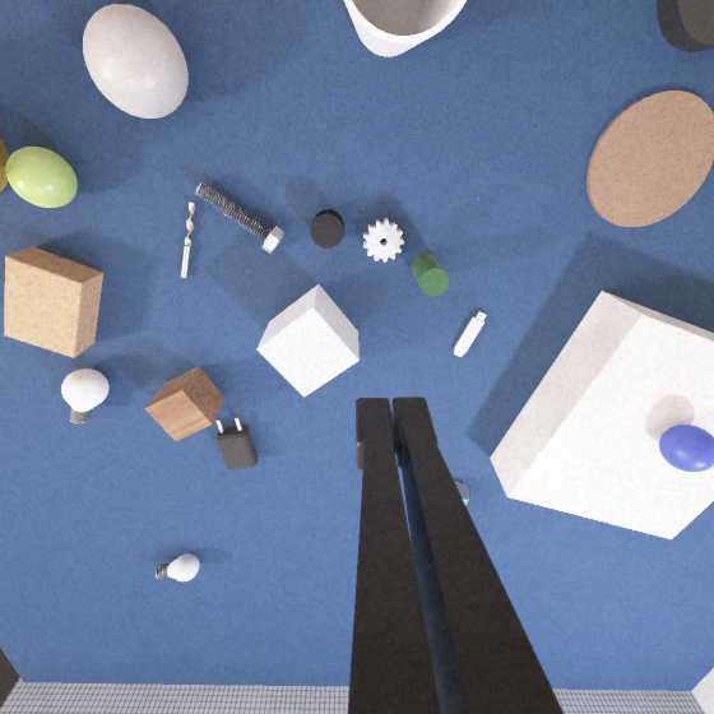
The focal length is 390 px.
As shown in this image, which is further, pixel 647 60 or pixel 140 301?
pixel 140 301

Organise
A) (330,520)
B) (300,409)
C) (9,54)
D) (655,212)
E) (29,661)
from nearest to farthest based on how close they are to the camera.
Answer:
(9,54) < (655,212) < (300,409) < (330,520) < (29,661)

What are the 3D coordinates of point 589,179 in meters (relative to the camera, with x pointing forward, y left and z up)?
(0.300, -0.178, 0.136)

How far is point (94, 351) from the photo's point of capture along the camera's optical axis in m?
0.368

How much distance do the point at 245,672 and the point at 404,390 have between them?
23.60 inches

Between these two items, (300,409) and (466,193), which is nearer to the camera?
(466,193)

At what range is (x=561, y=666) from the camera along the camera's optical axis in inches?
25.81

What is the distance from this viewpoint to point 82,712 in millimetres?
626

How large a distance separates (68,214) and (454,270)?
1.038 ft

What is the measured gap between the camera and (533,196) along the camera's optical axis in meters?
0.310

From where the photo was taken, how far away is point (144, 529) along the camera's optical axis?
1.586 feet

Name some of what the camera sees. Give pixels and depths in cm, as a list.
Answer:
- block [310, 342]: 30.3 cm
- plug [469, 334]: 35.8 cm
- cap [327, 228]: 29.5 cm
- gear [385, 246]: 31.4 cm
- bolt [240, 217]: 30.1 cm
- cylinder [430, 274]: 28.9 cm

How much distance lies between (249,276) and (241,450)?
0.594 ft

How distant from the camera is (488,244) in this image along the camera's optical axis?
0.326m

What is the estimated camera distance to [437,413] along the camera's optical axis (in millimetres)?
407

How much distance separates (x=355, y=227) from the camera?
0.319 metres

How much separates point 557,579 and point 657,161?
52.2 centimetres

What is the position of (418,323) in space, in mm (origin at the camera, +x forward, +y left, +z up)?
(359, -57, 31)
